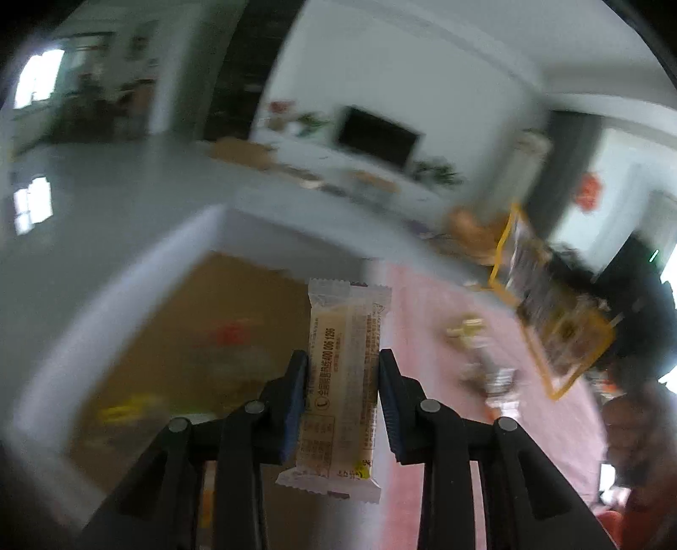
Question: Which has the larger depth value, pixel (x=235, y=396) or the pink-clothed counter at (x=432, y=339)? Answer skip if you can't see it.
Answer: pink-clothed counter at (x=432, y=339)

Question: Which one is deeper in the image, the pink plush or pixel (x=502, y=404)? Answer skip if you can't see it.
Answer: skip

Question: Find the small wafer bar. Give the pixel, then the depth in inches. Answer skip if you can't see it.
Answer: (x=343, y=377), 4.1in

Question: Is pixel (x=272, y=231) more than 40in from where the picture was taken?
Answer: No

